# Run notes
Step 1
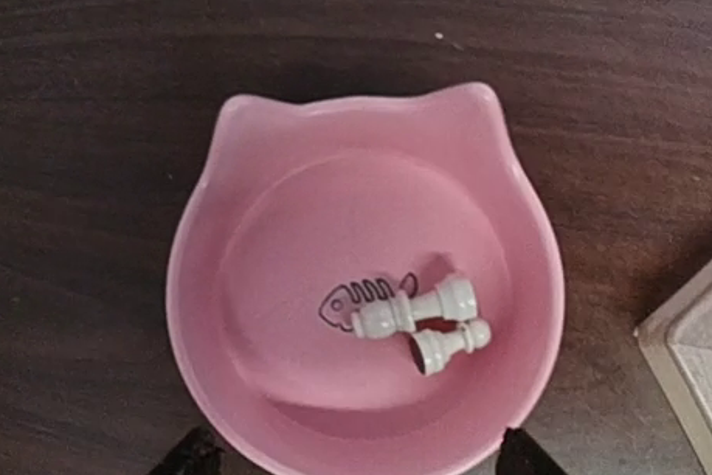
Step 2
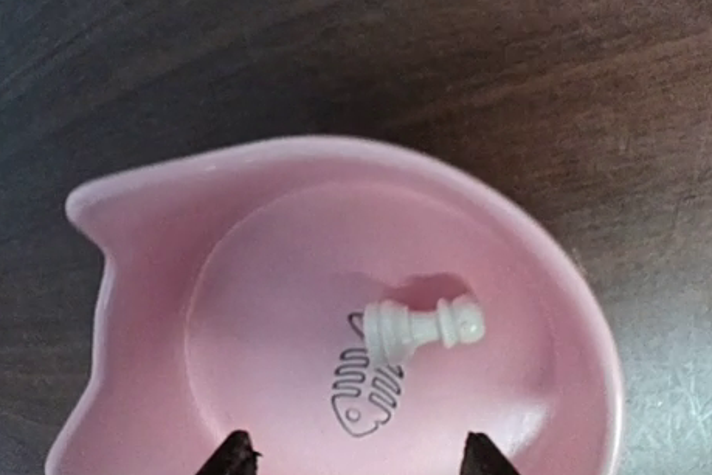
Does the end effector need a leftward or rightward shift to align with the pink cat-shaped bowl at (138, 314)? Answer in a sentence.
With the gripper as reference, the pink cat-shaped bowl at (138, 314) sits to the left.
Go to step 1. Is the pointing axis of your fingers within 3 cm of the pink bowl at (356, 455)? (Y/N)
N.
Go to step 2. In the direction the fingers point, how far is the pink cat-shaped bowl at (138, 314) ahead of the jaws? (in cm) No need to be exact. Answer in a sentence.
Along the gripper's pointing direction, the pink cat-shaped bowl at (138, 314) lies ahead of the fingertips by 4 cm.
